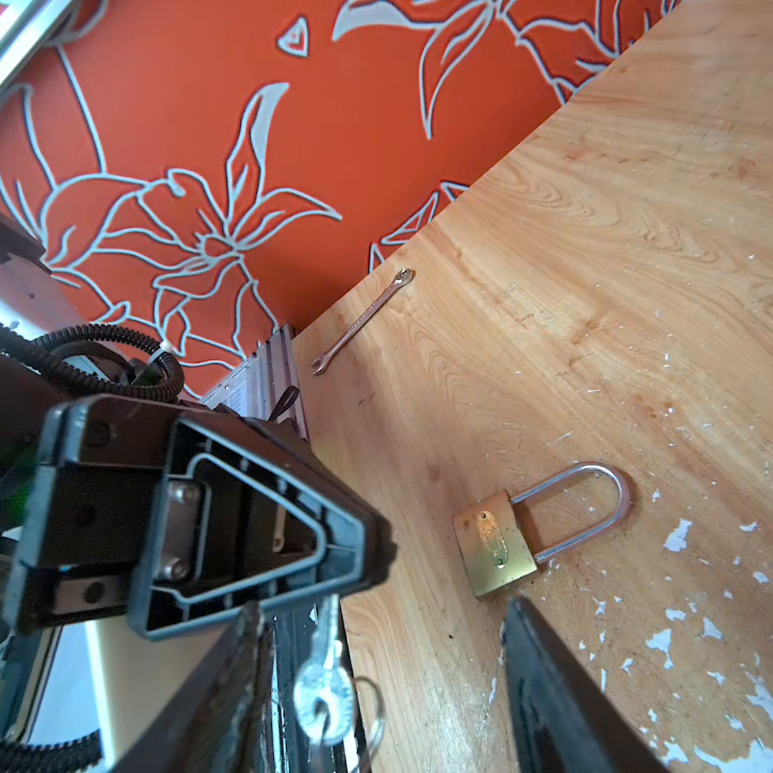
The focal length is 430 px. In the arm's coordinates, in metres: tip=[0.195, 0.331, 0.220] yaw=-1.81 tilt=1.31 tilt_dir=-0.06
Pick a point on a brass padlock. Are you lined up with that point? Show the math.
Brass padlock: pixel (495, 553)
Going straight down, the gripper lands at: (610, 741)
Offset right in the picture ≈ -0.036 m
Offset up in the picture ≈ 0.093 m
Picture right, in the arm's axes = (cos(yaw), sin(yaw)) = (cos(-1.81), sin(-1.81)) = (-0.237, -0.972)
Picture up, in the arm's axes = (-sin(yaw), cos(yaw)) = (0.972, -0.237)
Move = offset right × picture right + offset up × picture up = -0.036 × (-0.237, -0.972) + 0.093 × (0.972, -0.237) = (0.099, 0.013) m
Target = tip + move = (0.195, 0.331) + (0.099, 0.013) = (0.294, 0.344) m
Distance to move = √(0.099² + 0.013²) = 0.100 m
Lined up (within 0.02 m)? 0.100 ≥ 0.02, so no
